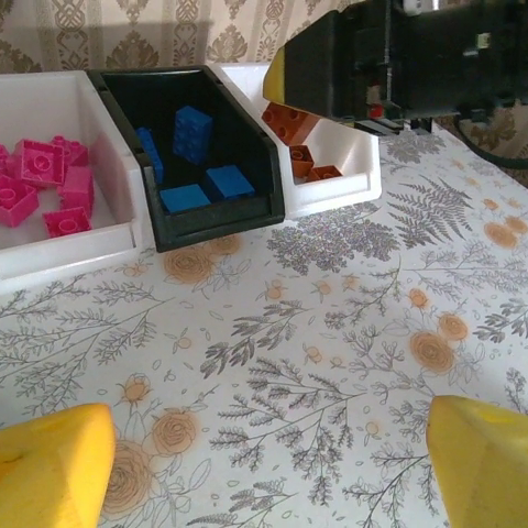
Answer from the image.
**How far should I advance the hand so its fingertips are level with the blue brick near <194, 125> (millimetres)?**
Approximately 366 mm.

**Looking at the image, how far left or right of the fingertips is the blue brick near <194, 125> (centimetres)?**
Left by 7.0 cm.

